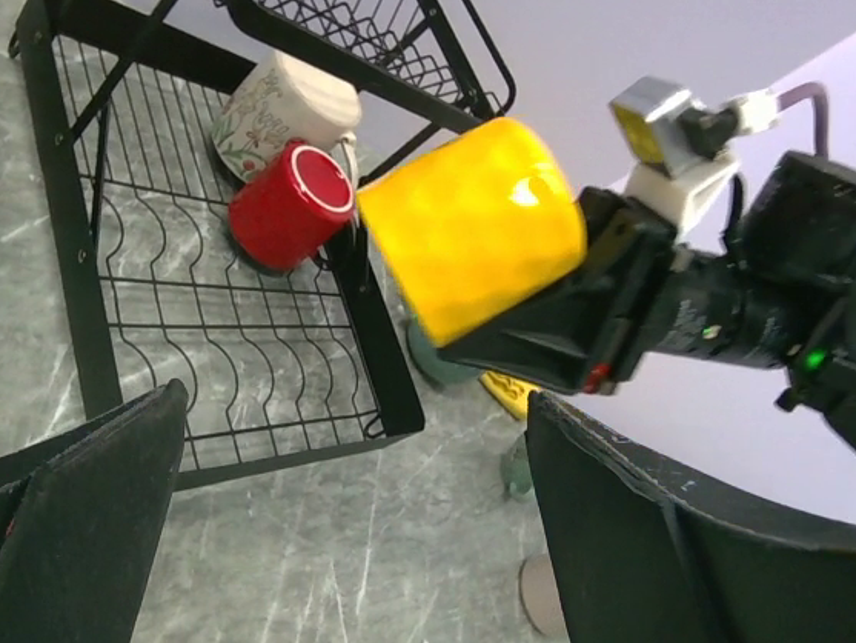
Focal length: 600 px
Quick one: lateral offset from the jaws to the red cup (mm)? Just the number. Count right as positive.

-67

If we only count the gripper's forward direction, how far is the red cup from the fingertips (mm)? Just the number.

323

